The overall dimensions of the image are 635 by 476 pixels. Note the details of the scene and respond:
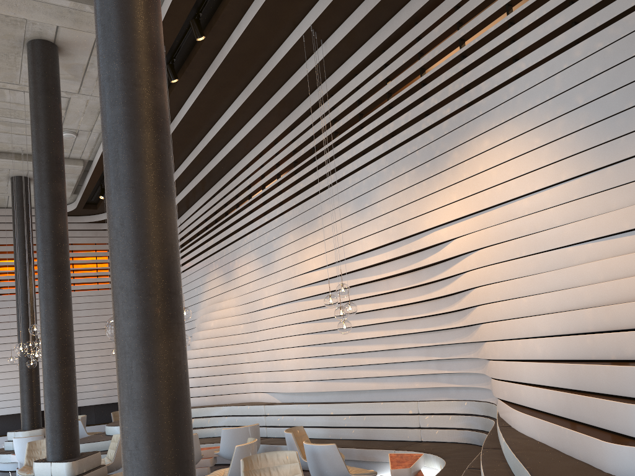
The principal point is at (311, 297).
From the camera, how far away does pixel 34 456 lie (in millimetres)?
8358

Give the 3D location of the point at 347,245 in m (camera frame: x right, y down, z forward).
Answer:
(0.48, -0.69, 7.24)

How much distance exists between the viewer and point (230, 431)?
7584 mm

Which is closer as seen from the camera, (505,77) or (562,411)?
(562,411)

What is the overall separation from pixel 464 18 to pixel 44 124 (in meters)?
5.13

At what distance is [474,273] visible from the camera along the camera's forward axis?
5.44m

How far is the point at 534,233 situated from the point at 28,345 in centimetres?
898

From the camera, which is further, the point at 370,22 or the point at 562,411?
the point at 370,22

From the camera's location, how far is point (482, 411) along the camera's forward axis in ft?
21.2

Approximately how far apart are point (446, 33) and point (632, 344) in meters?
4.00

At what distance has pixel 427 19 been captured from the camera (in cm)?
593

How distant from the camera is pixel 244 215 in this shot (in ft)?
33.3

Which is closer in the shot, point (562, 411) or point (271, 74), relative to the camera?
point (562, 411)

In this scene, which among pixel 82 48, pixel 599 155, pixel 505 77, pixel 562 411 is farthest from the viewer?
pixel 82 48

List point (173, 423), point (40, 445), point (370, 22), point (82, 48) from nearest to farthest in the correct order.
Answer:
point (173, 423), point (370, 22), point (82, 48), point (40, 445)

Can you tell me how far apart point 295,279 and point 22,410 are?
668 centimetres

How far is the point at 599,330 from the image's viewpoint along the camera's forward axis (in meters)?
3.79

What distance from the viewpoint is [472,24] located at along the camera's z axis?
5.38 m

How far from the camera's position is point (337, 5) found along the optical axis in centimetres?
626

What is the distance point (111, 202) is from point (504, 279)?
359 centimetres

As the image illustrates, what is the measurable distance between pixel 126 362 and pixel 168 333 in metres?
0.26

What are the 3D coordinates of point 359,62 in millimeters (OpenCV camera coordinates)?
(612, -2943, 6849)

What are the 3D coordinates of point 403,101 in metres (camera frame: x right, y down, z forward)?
(1.05, -2.22, 6.20)
